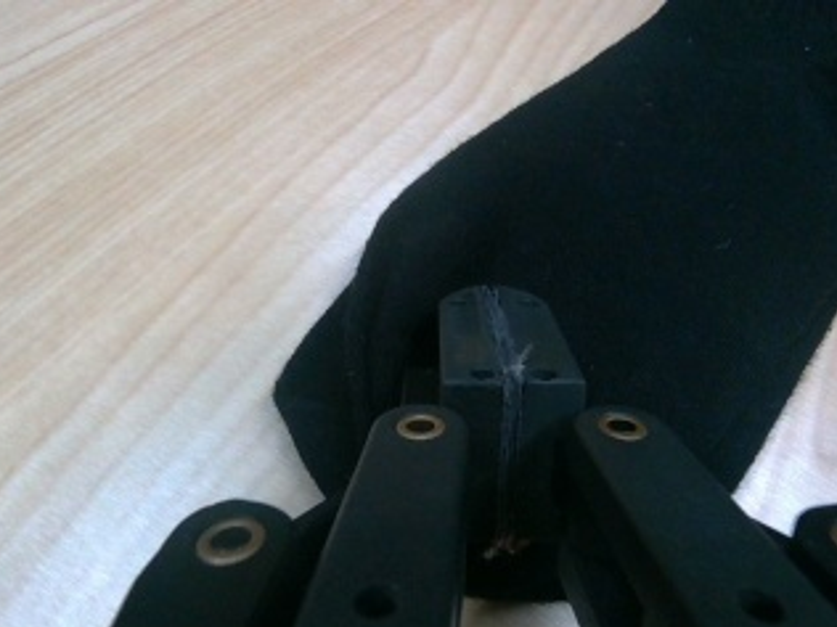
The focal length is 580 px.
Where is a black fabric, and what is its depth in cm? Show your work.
Pixel: (684, 197)
Endpoints: (485, 129), (801, 371)
Size in pixels = sqrt((801 - 485)^2 + (371 - 129)^2) = 398 px
True size ≈ 8.6 cm
Depth = focal length * true size / size in pixels = 580 * 8.6 / 398 = 12.5 cm
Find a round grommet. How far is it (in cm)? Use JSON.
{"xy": [234, 538], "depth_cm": 6.0}
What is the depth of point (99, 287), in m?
0.122
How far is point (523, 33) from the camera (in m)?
0.168
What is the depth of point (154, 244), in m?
0.128
